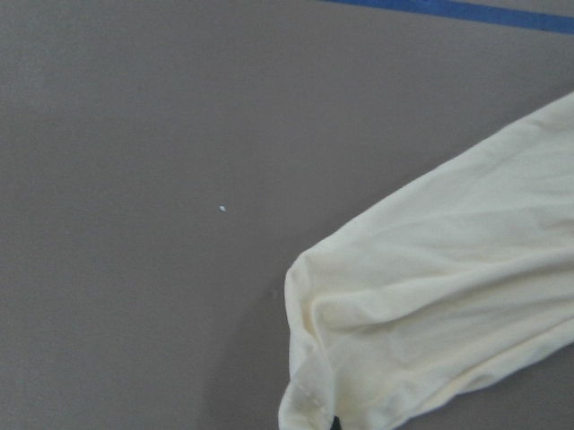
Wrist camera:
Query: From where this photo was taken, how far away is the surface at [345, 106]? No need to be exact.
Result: approx. 9 in
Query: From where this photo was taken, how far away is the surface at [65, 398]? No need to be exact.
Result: approx. 8 in
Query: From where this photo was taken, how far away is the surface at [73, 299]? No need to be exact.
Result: approx. 8 in
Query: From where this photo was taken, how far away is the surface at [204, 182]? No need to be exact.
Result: approx. 8 in
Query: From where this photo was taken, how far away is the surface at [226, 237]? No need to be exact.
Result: approx. 8 in
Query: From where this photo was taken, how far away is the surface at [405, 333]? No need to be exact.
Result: approx. 8 in
